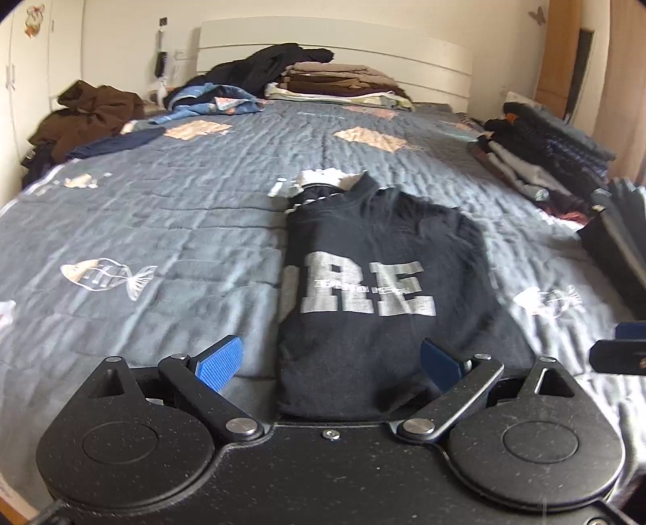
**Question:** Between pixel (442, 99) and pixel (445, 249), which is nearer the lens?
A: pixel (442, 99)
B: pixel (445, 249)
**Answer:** B

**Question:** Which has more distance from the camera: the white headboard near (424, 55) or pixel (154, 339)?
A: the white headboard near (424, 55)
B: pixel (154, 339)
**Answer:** A

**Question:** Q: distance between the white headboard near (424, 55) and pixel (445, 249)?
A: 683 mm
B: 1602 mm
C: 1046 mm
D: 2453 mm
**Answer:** B

